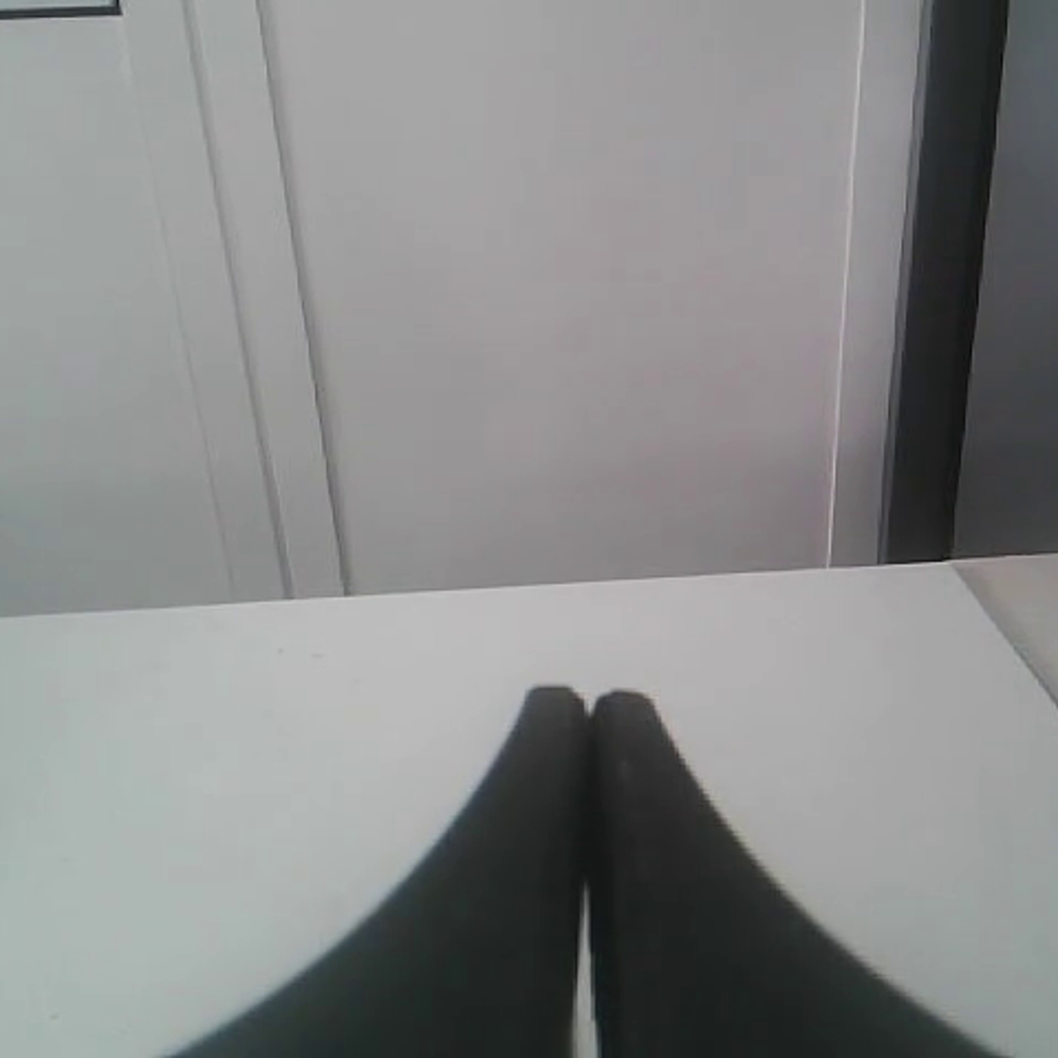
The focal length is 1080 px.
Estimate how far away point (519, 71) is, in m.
0.95
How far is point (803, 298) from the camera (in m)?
1.04
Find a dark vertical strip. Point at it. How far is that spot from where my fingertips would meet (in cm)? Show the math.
Where the fingertips would meet: at (584, 772), depth ≈ 12.0 cm
Dark vertical strip: at (951, 181), depth ≈ 97.7 cm
Ahead = object depth − fingertip depth = 97.7 − 12.0 = 85.7 cm
Right of the fingertips ≈ 32.3 cm
Down from the fingertips ≈ -30.2 cm
Straight-line distance = √(ahead² + right² + down²) = √(85.7² + 32.3² + (-30.2)²) = 96.4 cm
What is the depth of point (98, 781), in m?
0.57
